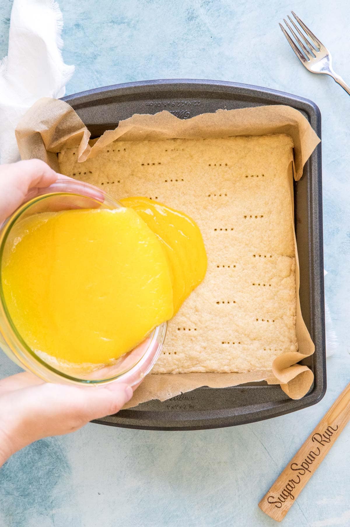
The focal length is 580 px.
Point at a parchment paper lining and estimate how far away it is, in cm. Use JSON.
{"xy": [163, 125], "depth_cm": 46.2}
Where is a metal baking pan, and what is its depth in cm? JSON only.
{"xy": [306, 229], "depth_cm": 46.5}
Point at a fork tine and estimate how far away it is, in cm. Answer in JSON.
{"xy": [293, 45], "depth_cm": 51.2}
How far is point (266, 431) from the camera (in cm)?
51.9
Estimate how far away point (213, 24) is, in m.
0.516
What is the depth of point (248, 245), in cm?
48.0
